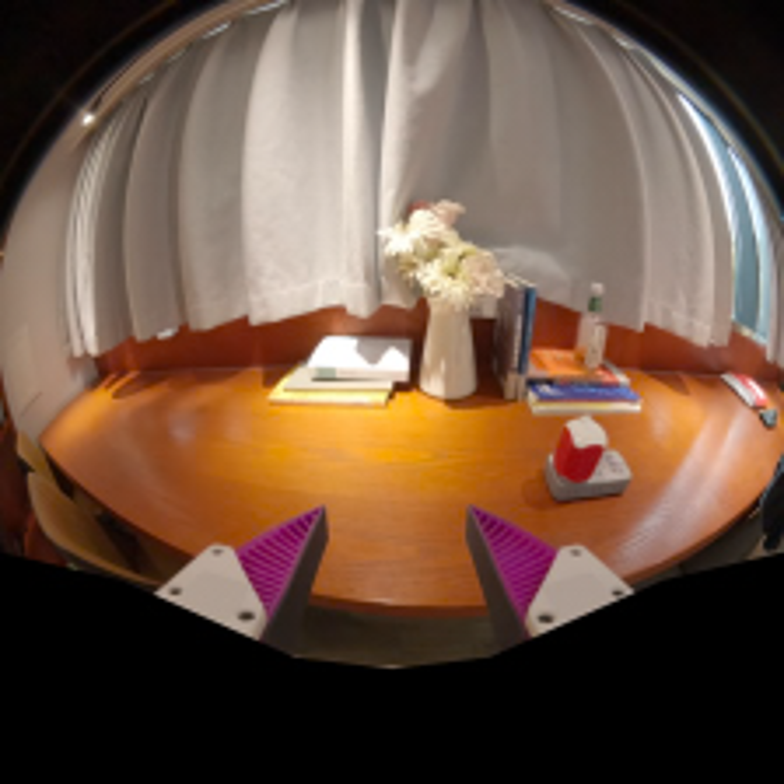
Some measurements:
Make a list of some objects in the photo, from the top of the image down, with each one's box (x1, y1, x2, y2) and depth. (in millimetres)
white flower: [378, 200, 504, 308]; 488 mm
book: [494, 276, 536, 399]; 548 mm
clear glass bottle: [574, 284, 606, 360]; 552 mm
white vase: [420, 298, 476, 399]; 606 mm
book: [304, 336, 413, 382]; 684 mm
book: [528, 346, 630, 385]; 645 mm
book: [284, 364, 396, 392]; 708 mm
book: [270, 368, 392, 406]; 665 mm
book: [528, 382, 640, 402]; 587 mm
book: [528, 392, 640, 416]; 548 mm
red and white box: [553, 416, 609, 483]; 322 mm
gray plastic device: [546, 448, 630, 500]; 353 mm

